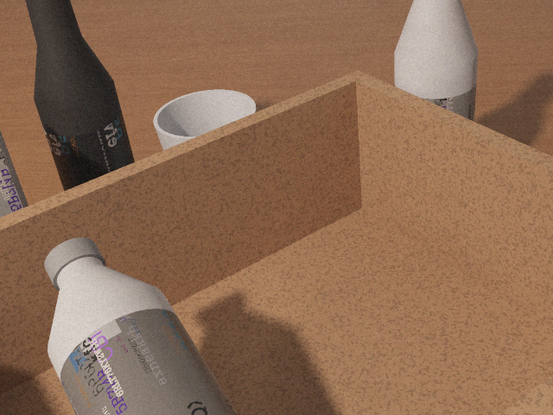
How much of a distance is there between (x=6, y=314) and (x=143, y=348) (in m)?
0.17

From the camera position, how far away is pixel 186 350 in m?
0.34

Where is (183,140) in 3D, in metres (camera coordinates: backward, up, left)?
(-0.526, 0.049, 0.068)

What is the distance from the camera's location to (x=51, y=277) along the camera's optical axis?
0.38 metres

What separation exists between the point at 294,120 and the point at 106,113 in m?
0.14

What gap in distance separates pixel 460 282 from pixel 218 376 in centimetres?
18.7

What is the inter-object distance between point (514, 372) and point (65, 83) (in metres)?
0.36

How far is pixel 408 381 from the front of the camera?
1.466ft

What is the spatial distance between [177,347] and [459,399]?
7.54 inches

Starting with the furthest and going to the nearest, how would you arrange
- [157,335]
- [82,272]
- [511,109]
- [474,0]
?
1. [474,0]
2. [511,109]
3. [82,272]
4. [157,335]

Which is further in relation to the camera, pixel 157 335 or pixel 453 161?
pixel 453 161

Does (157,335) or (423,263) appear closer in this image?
(157,335)

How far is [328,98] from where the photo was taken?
1.736 feet

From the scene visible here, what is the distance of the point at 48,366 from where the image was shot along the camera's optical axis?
488 mm

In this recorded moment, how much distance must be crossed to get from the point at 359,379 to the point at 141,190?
0.612 ft

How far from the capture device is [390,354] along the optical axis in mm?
467

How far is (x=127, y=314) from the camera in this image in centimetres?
33.8

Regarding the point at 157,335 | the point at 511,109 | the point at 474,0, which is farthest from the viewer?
the point at 474,0

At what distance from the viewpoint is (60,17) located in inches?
19.36

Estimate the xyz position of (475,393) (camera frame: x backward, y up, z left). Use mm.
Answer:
(-434, -113, -121)

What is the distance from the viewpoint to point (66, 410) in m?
0.46

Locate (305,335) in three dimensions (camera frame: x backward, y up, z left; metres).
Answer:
(-0.489, -0.088, -0.020)
